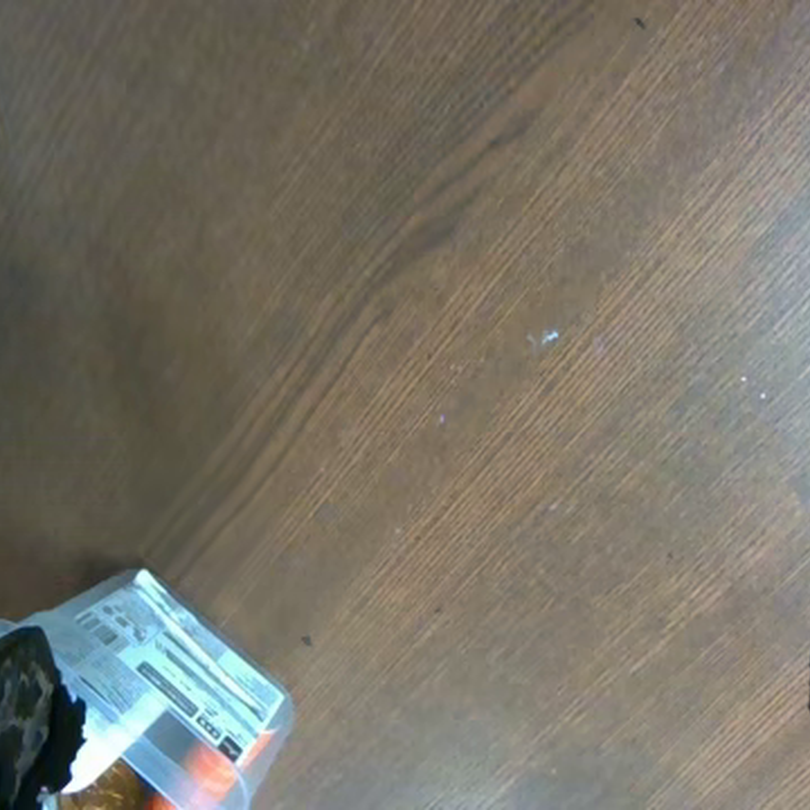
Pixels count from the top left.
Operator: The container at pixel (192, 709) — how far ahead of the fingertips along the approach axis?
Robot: Close to 5.7 inches.
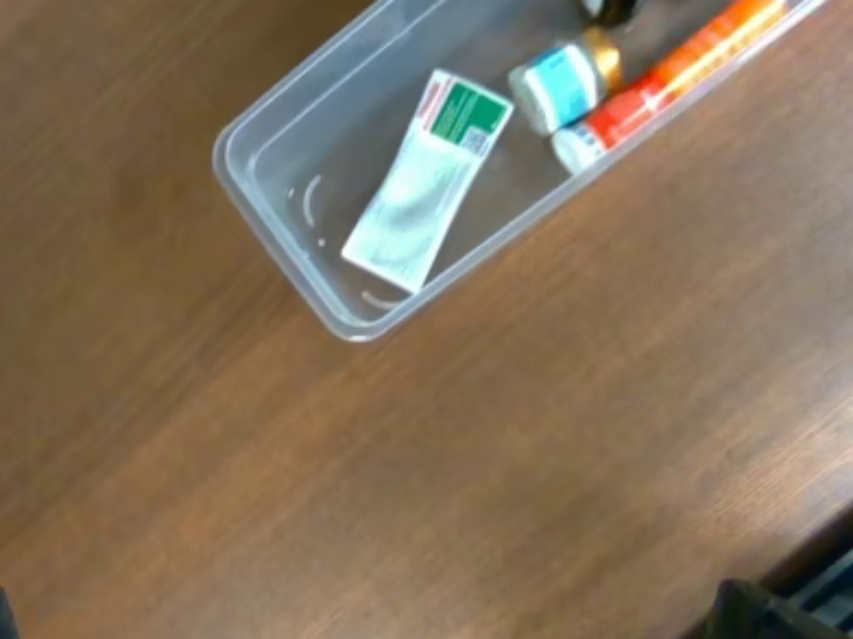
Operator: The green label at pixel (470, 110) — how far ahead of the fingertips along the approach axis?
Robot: Close to 14.2 inches.
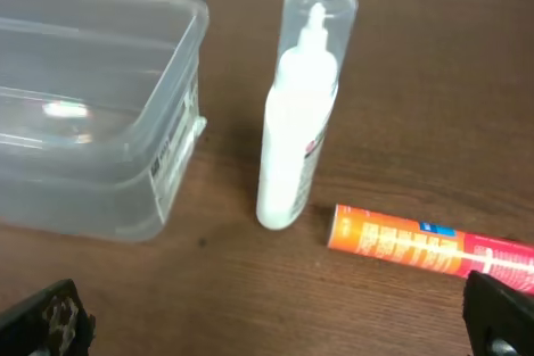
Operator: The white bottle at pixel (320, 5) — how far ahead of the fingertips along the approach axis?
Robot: Close to 3.8 inches.
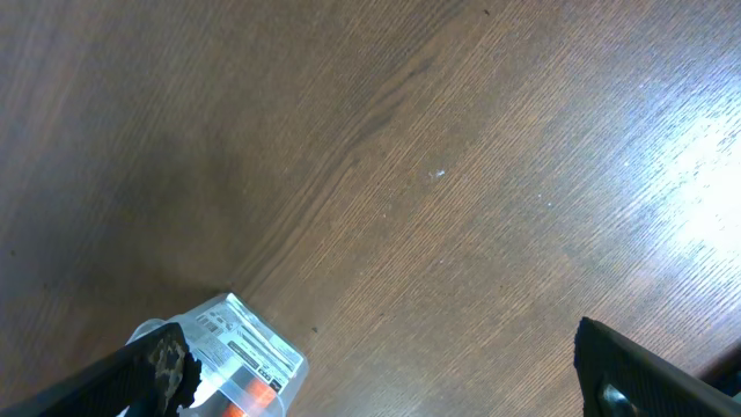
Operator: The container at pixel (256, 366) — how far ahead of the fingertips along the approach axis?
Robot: Close to 5.7 inches.
